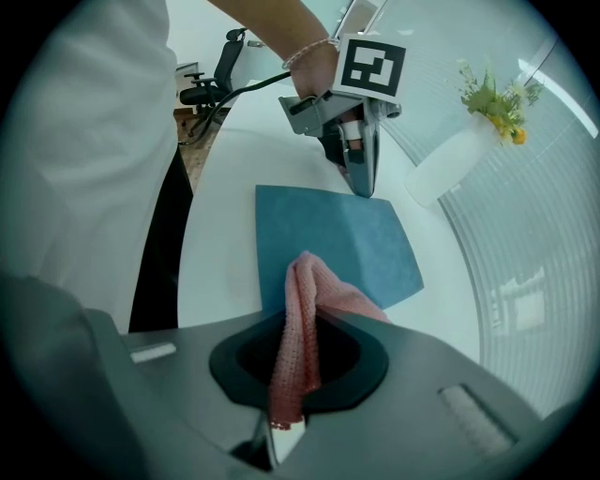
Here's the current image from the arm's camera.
(1) distance from camera to the surface at (434, 217)?
Solution: I'd estimate 0.303 metres.
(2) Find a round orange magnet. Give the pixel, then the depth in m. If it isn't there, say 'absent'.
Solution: absent
(3) At which pixel can you see any cloth, and how far away, in m? If it isn't there, say 'absent'.
Solution: (305, 291), 0.108 metres
